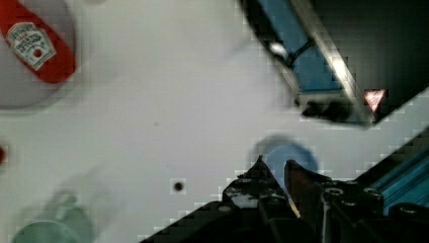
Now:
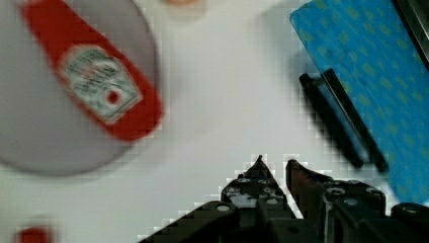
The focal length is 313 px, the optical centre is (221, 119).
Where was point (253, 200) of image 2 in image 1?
on the gripper
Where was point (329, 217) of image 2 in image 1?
on the gripper
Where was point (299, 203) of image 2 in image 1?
on the gripper
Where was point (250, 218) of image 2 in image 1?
on the gripper
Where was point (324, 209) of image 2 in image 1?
on the gripper
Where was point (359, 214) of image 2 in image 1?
on the gripper
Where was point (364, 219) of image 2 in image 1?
on the gripper
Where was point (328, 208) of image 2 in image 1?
on the gripper
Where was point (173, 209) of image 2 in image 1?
hidden
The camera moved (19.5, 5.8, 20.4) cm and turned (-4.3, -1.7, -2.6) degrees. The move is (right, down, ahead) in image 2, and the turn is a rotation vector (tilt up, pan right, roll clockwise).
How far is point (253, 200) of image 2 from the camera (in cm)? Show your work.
In image 1: it moves with the camera, so can't triangulate
Depth by eye: about 11.5 cm
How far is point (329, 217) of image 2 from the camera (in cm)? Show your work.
In image 1: it moves with the camera, so can't triangulate
Depth by eye: about 11.9 cm
